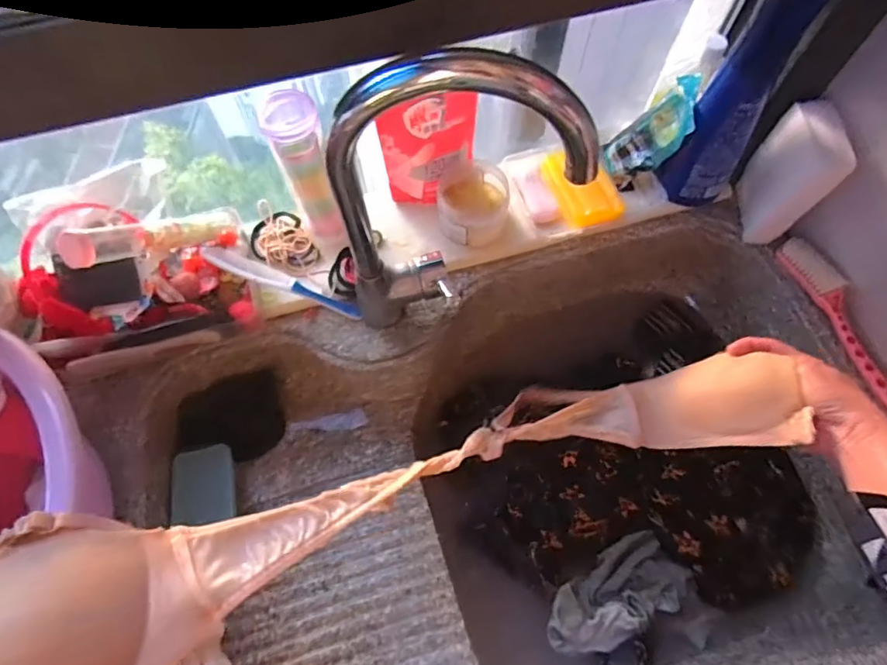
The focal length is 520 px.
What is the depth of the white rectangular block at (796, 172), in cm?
58.6
